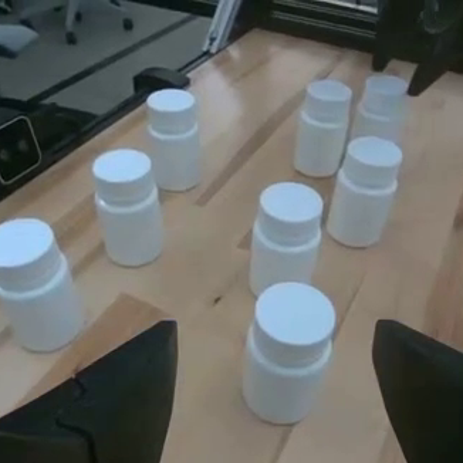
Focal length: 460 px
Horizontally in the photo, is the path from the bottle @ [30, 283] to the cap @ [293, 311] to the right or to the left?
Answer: right
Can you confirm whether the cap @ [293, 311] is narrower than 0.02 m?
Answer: no
